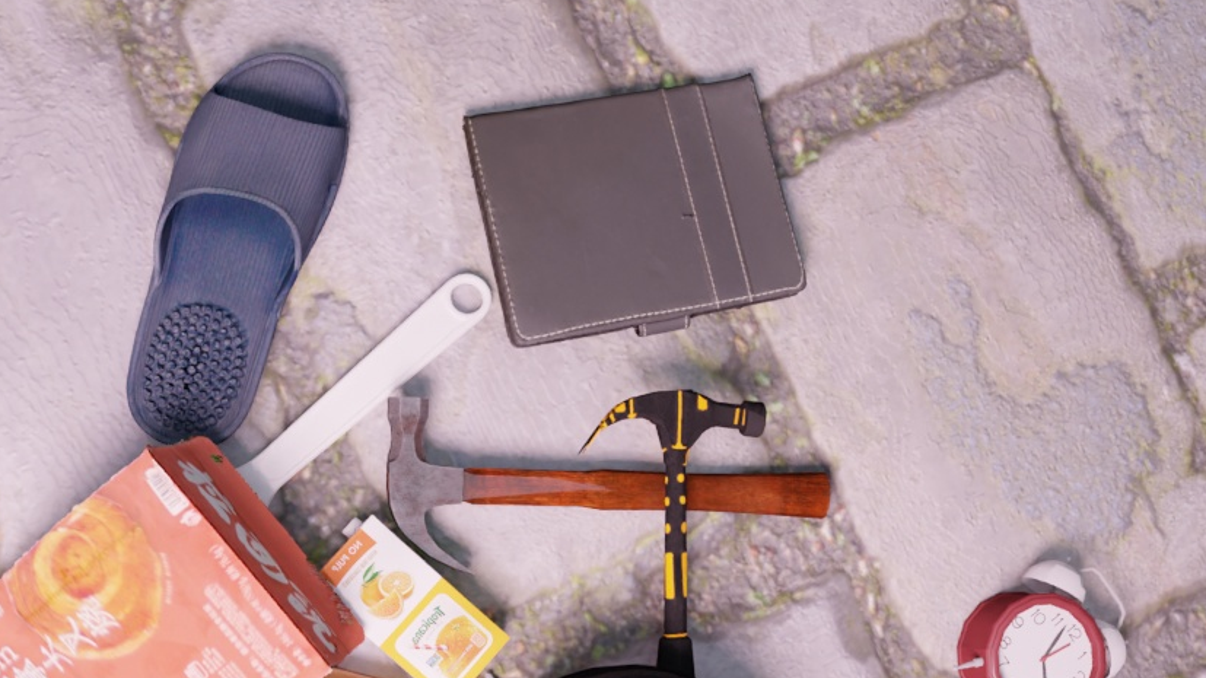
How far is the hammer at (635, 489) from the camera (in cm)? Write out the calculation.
Edges: (389, 436), (826, 517)
Real size across the line of sight ≈ 29.4 cm
Apparent size = √((826 − 389)² + (517 − 436)²) = 444 px
Focal length ≈ 1340 px
Distance = focal length × real size / apparent size = 1340 × 29.4 / 444 = 88.7 cm
